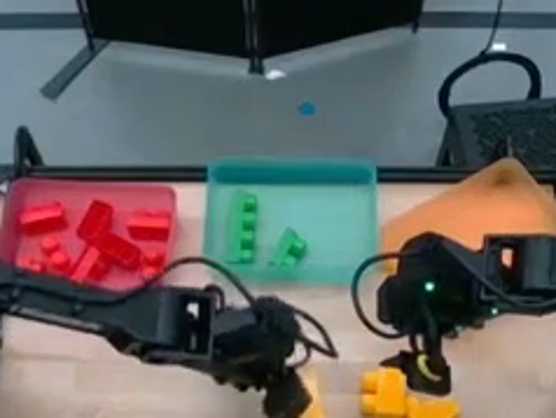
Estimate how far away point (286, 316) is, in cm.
79.3
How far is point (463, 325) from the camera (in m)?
0.828
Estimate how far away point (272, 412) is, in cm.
85.2
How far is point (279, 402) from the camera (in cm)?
85.0
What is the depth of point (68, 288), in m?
0.717
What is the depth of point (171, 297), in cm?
76.7
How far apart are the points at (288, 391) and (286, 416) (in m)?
0.029
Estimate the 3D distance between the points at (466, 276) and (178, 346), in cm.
30.0
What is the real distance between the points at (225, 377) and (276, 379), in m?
0.067
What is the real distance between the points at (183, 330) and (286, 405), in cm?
16.0
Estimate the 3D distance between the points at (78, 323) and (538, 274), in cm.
44.7
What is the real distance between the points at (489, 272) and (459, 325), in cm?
9.6
